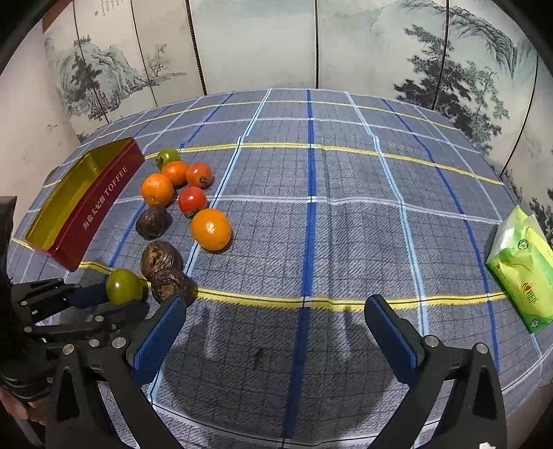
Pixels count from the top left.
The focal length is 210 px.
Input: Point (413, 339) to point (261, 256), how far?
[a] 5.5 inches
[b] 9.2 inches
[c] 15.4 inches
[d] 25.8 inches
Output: a
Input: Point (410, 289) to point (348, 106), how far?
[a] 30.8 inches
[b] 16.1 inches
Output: b
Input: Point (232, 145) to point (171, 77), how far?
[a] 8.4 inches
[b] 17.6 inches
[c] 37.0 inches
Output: c
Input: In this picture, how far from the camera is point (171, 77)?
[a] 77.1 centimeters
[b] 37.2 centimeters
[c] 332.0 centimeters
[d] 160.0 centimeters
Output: a
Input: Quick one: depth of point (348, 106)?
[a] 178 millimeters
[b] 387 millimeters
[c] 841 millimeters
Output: b
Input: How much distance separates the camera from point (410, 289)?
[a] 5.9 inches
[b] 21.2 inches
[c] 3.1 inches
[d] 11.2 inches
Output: a
